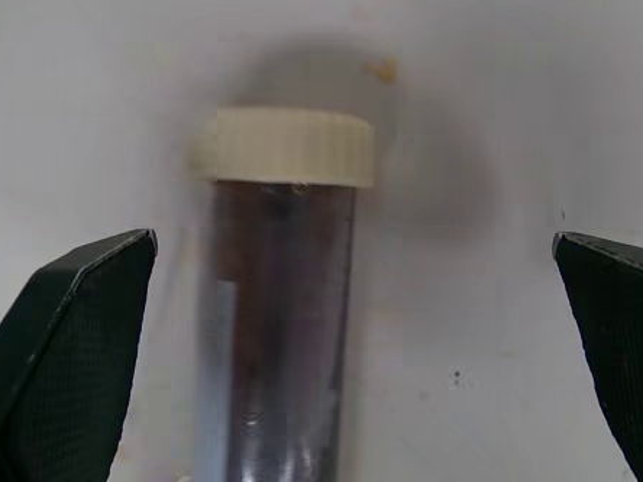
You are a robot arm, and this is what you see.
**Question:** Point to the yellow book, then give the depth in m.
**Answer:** Not found

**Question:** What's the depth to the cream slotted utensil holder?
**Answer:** Cream slotted utensil holder not visible

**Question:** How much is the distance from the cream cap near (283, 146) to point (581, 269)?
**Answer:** 0.053 metres

